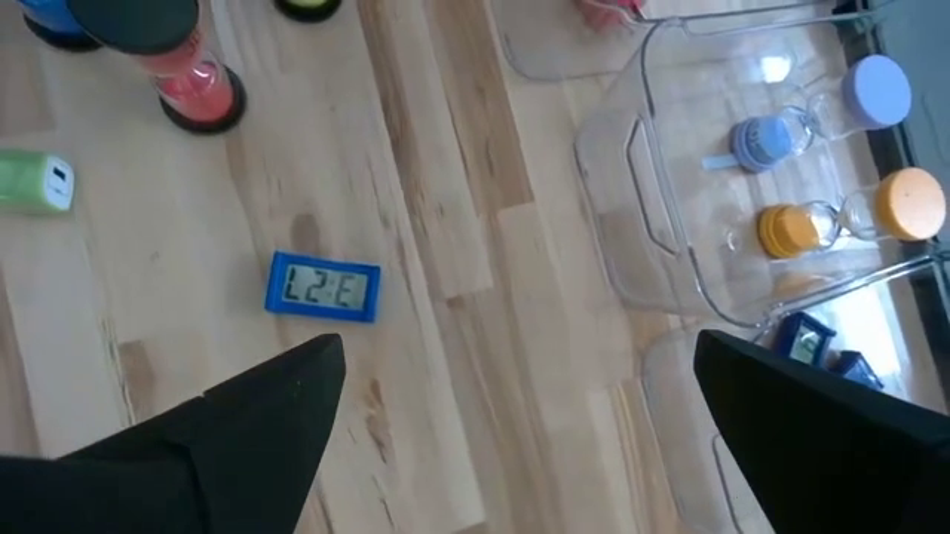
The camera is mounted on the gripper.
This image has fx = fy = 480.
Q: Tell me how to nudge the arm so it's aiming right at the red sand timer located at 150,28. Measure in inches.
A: In the wrist camera view, aligning the jaws with the red sand timer located at 150,28 takes a move of 5.9 inches left and 3.1 inches up.
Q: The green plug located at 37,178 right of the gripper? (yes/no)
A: no
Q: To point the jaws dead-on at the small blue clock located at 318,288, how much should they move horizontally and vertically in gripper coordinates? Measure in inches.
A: The sideways and vertical offset from the gripper's axis to the small blue clock located at 318,288 is 4.3 inches left and 2.2 inches down.
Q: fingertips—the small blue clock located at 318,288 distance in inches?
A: The distance separating the small blue clock located at 318,288 from the fingertips is 8.1 inches.
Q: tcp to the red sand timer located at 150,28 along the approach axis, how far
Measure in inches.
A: Projected onto the approach axis, the distance from the fingertips to the red sand timer located at 150,28 comes to 4.8 inches.
